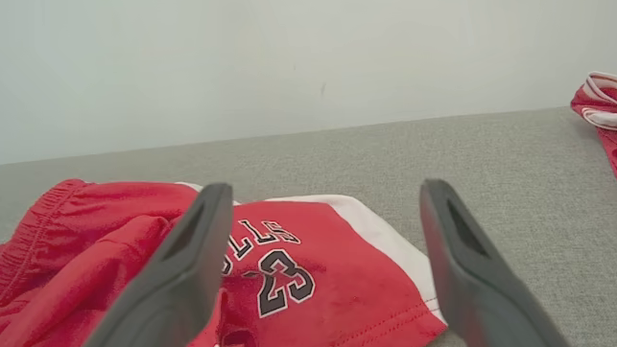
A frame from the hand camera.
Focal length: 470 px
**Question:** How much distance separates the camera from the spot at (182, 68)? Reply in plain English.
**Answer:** 26.3 inches.

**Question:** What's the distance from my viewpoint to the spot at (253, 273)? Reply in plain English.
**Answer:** 9.4 inches.

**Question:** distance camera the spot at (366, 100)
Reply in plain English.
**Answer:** The spot at (366, 100) sits about 25.0 inches away.

